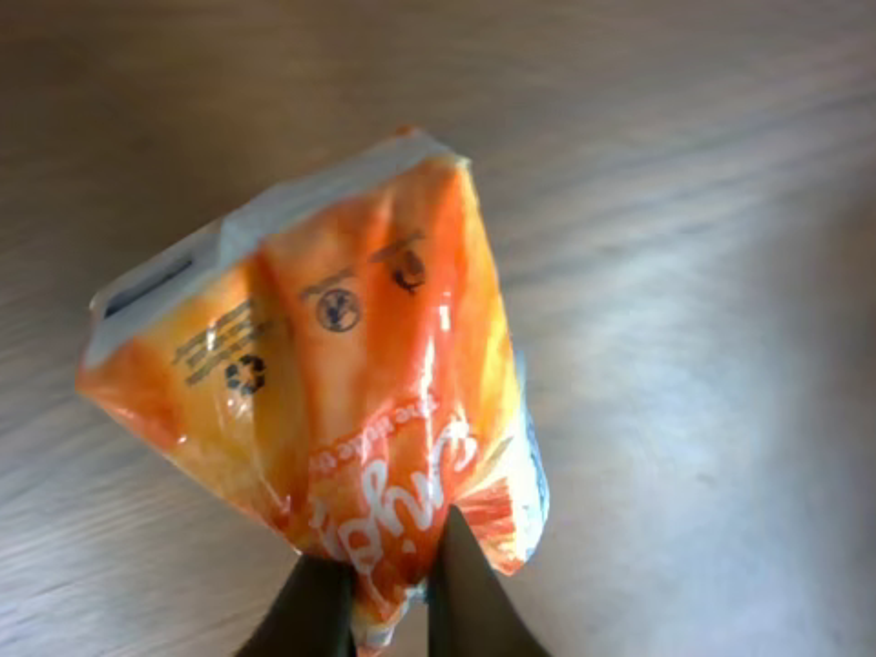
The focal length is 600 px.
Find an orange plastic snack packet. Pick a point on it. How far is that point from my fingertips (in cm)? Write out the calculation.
Where the fingertips would meet: at (392, 539), depth ≈ 9.5 cm
Orange plastic snack packet: at (300, 353), depth ≈ 7.8 cm
Forward = object depth - fingertip depth = 7.8 - 9.5 = -1.7 cm
Right of the fingertips ≈ -1.2 cm
Down from the fingertips ≈ -3.1 cm
Total distance = sqrt(forward^2 + right^2 + down^2) = sqrt((-1.7)^2 + (-1.2)^2 + (-3.1)^2) = 3.7 cm
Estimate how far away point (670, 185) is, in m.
0.149
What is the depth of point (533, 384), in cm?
16.4
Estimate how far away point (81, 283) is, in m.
0.130
